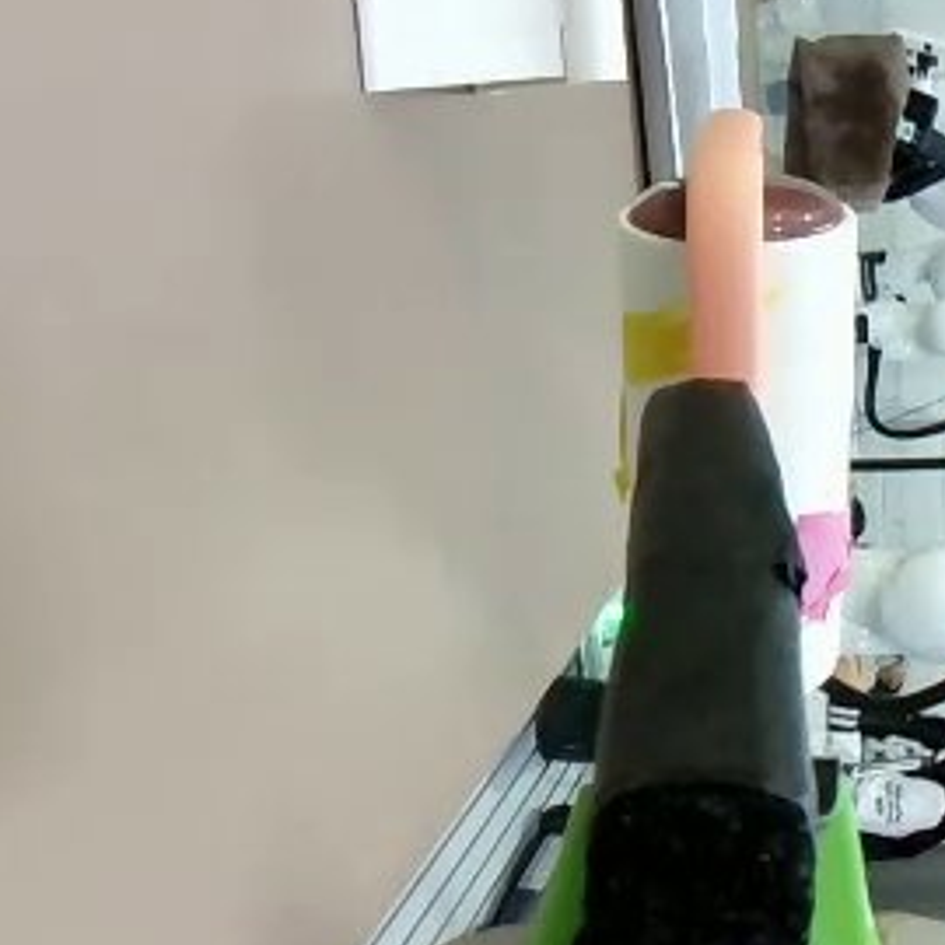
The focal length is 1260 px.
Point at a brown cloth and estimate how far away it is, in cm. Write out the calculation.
Pixel: (848, 75)
Endpoints: (790, 118), (898, 123)
Size in the image = √((898 − 790)² + (123 − 118)²) = 108 px
Physical size ≈ 10.0 cm
Depth = focal length × physical size / size in the image = 1260 × 10.0 / 108 = 116.7 cm
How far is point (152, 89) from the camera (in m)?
0.357
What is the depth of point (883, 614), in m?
1.197
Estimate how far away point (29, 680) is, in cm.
31.2
